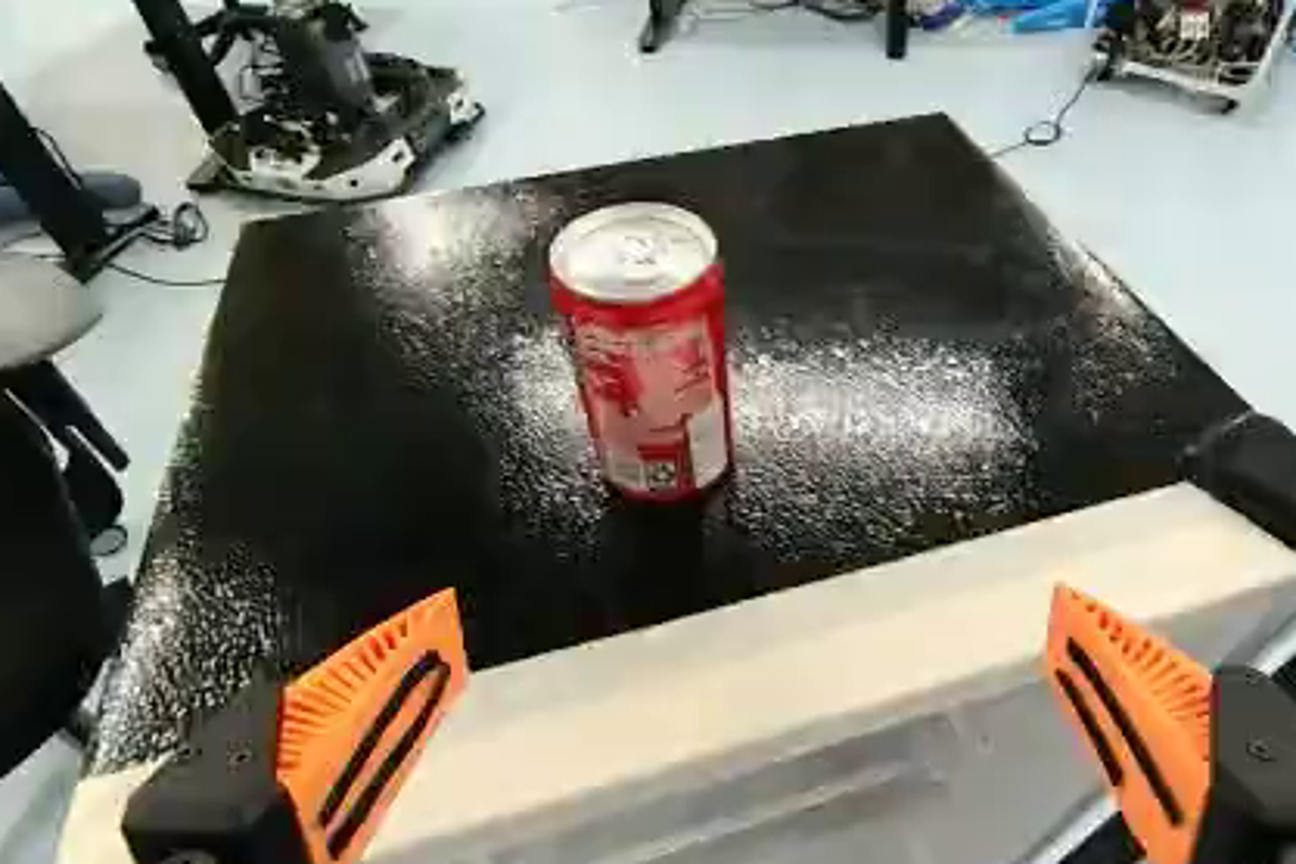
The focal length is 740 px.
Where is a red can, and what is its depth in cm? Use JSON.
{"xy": [648, 362], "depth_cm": 24.5}
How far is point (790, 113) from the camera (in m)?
2.327
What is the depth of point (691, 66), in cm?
257.6
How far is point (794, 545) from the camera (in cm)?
28.5
